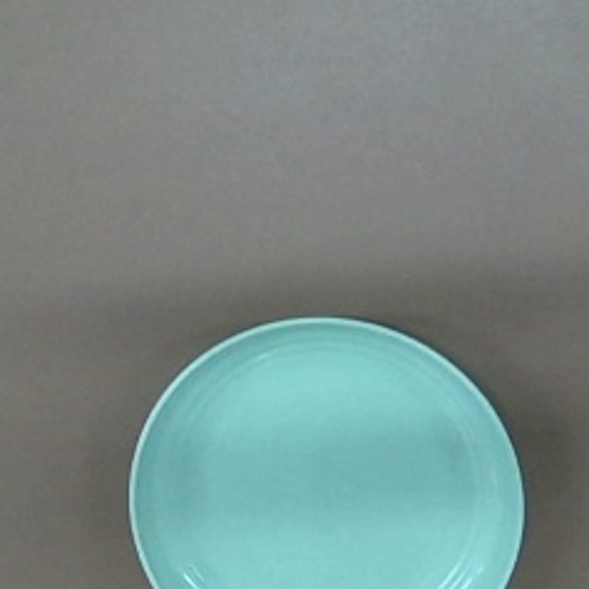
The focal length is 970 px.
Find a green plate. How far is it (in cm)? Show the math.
Position in the image: (329, 490)
Opposite edges: (132, 504), (523, 504)
Size in the image = 523 - 132 = 391 px
Physical size ≈ 19.5 cm
Depth = focal length × physical size / size in the image = 970 × 19.5 / 391 = 48.4 cm
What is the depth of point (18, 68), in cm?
47.7
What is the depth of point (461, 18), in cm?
45.6
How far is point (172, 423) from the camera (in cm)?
48.7
